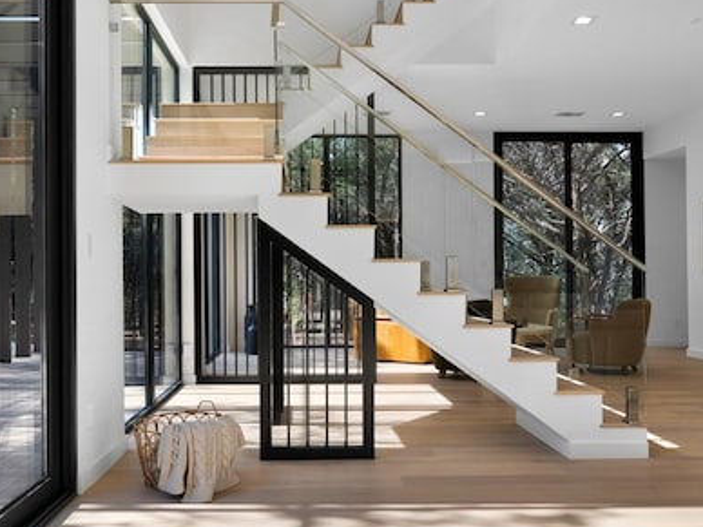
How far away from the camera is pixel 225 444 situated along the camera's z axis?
4331 mm

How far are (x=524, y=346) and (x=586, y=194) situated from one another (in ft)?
23.5

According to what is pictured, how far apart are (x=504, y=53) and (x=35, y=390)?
574cm

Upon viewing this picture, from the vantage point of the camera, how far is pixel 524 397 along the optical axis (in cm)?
525

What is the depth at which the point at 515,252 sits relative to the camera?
272 inches

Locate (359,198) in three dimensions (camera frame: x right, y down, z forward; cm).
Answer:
(6, -45, 553)

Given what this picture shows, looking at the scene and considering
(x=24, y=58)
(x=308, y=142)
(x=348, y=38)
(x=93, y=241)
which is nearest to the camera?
(x=24, y=58)

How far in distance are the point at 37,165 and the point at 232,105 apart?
288cm

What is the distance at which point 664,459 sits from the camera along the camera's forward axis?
5.09m

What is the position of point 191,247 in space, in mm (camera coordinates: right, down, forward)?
(-1659, -168, 8321)

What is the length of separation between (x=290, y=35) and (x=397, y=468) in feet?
9.99

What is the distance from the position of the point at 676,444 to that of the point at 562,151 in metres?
7.37

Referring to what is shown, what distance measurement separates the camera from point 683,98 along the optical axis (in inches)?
394

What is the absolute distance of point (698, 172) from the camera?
10639 millimetres

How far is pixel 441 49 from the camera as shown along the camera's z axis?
820 centimetres

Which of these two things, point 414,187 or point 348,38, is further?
point 348,38

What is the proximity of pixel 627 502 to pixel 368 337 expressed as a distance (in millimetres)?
1938

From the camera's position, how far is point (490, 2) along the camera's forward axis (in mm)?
7156

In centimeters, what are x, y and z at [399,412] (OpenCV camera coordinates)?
(41, 127, 689)

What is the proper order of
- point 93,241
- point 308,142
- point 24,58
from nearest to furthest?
point 24,58
point 93,241
point 308,142

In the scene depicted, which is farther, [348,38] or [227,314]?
[227,314]

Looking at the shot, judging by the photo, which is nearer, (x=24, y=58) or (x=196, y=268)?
(x=24, y=58)

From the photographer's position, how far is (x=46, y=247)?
4105mm
